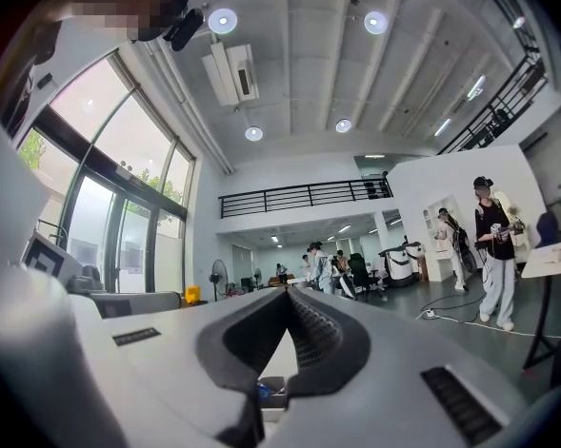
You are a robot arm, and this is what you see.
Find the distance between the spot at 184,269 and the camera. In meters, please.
The depth is 3.00 meters.
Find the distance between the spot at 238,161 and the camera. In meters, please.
The depth is 5.14 meters.
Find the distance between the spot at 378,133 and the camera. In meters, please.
The depth is 4.85 meters.
